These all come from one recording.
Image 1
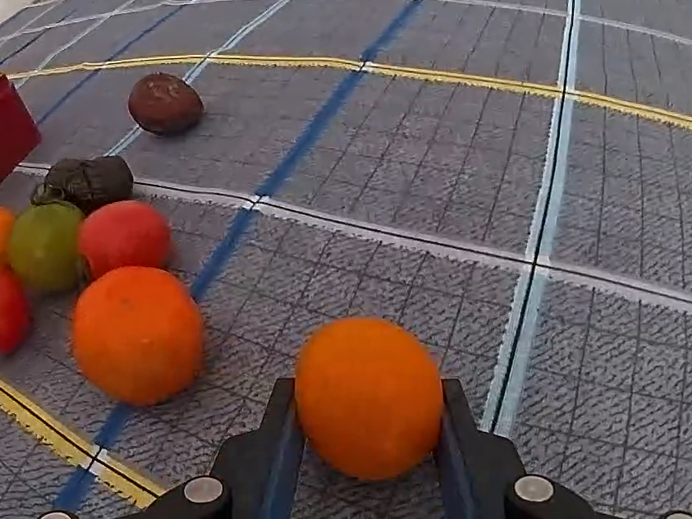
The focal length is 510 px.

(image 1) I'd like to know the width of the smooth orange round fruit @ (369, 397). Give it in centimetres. 3.1 centimeters
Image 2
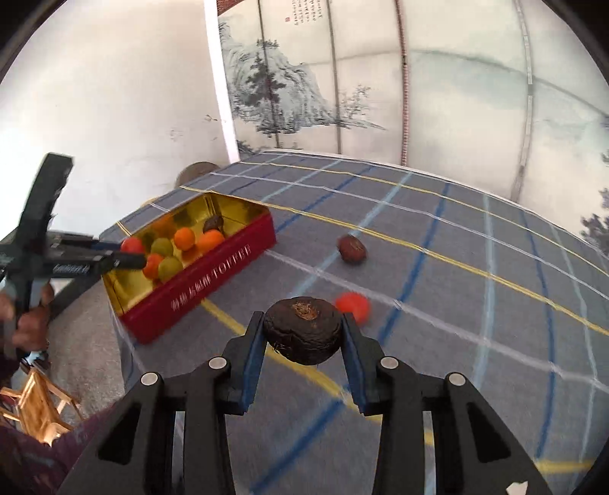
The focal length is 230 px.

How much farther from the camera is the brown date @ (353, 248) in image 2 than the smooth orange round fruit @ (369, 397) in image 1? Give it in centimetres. 17.5 centimeters
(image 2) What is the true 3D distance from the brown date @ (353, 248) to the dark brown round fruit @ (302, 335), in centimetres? 19.0 centimeters
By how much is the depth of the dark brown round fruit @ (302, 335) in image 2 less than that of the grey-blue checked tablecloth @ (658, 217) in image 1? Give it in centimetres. 6.9 centimeters
